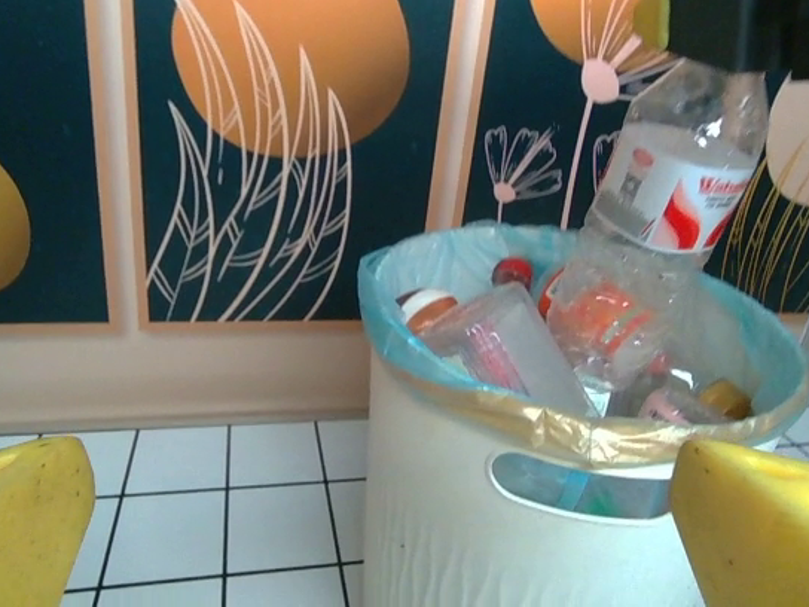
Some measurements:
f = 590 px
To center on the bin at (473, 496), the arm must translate right.
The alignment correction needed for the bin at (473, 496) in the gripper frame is 5 cm right and 17 cm down.
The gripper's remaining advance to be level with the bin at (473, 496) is 14 cm.
